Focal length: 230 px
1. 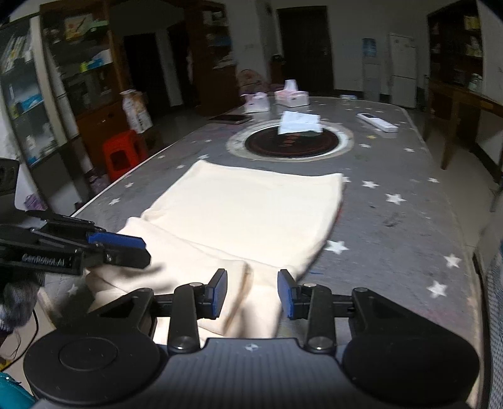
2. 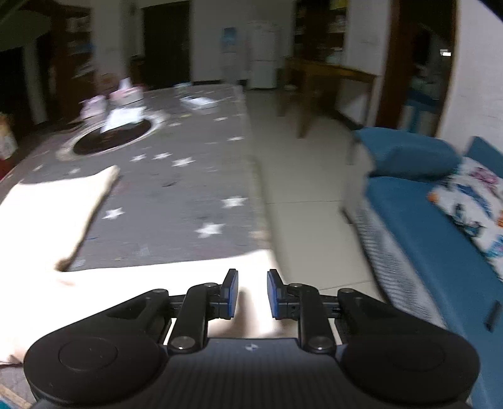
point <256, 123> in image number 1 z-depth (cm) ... 69.0
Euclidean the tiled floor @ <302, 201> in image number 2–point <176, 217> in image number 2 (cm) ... 122.5
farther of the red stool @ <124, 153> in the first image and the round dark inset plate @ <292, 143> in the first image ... red stool
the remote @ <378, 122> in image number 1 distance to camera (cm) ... 56.5
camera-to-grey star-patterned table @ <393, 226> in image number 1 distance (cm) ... 26.6
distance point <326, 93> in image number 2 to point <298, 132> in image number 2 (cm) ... 121.8
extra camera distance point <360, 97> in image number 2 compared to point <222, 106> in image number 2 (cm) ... 150.9
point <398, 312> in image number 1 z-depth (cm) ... 6.2
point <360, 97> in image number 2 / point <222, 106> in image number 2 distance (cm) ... 223.0
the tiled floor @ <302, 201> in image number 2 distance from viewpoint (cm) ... 141.3
